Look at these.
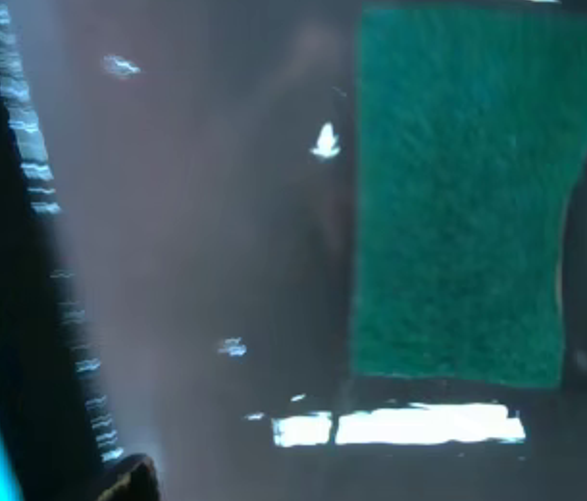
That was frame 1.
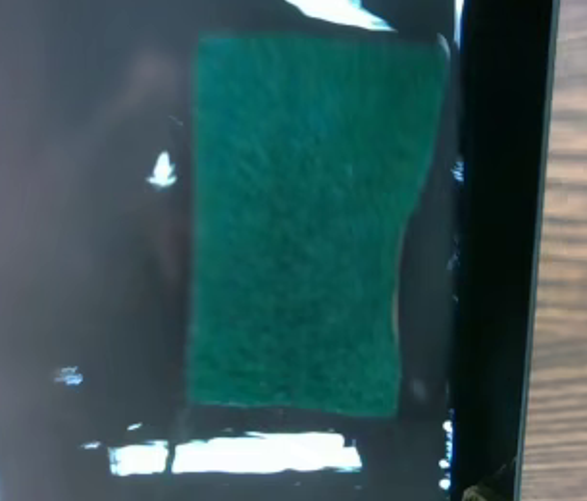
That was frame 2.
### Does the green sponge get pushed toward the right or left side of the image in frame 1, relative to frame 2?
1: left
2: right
2

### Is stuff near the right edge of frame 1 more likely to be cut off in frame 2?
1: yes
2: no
2

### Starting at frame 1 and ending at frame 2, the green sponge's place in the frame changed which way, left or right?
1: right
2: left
2

